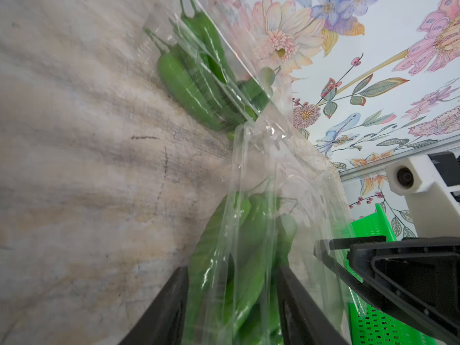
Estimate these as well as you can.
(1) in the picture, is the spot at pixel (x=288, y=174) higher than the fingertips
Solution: yes
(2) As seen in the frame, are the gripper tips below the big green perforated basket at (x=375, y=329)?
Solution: no
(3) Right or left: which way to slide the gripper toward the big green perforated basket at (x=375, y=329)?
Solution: right
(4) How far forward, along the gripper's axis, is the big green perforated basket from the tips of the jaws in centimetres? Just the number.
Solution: 11.1
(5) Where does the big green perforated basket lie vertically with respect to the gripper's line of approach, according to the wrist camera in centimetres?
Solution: 28.4 down
